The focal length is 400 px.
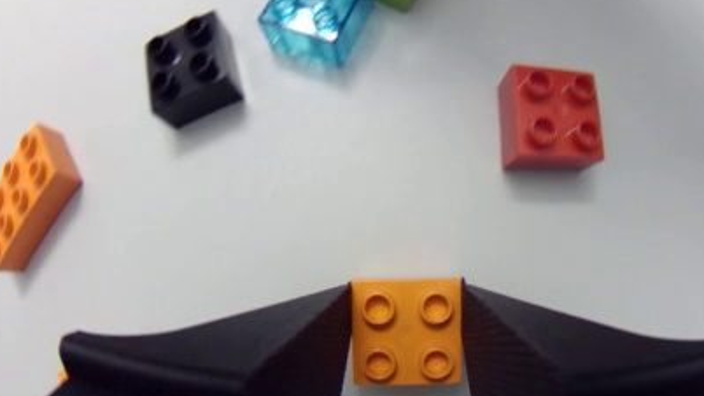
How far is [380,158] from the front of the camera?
0.134m

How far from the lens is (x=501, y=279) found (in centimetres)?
12.4

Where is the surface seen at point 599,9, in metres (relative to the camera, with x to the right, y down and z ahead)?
(0.107, -0.084, 0.136)

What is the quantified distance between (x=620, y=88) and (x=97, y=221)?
8.72 inches

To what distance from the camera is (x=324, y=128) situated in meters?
0.137

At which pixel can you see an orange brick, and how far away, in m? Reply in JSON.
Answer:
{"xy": [407, 325], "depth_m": 0.107}

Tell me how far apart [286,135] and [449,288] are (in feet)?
0.248

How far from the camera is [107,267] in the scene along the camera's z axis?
0.452 ft

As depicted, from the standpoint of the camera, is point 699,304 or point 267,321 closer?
point 267,321

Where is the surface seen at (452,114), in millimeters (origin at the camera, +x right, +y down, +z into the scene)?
(35, -29, 134)

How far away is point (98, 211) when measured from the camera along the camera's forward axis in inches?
5.57

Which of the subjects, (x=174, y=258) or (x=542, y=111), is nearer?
(x=542, y=111)

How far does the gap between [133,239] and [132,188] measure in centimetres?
2.0

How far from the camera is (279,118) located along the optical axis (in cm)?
14.0

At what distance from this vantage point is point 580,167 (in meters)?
0.121

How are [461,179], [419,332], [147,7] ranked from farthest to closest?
[147,7] > [461,179] > [419,332]

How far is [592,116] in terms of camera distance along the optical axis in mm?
111

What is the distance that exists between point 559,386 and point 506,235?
0.094m
